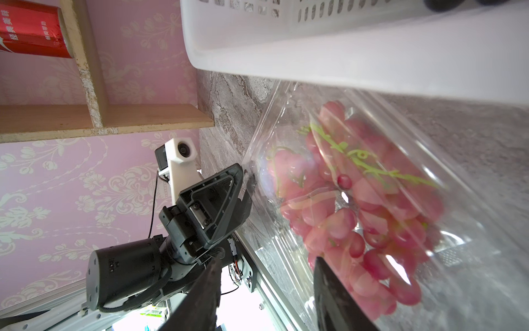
Tapping the white basket at pixel 384,46 on its right edge sends it which way, toward the centre or away from the centre of the image? Return JSON.
Answer:
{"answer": "toward the centre"}
If a marble started at the white basket at pixel 384,46 and rolled straight toward the right edge of the photo, would it cross the photo's centre line? Return JSON.
Answer:
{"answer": "no"}
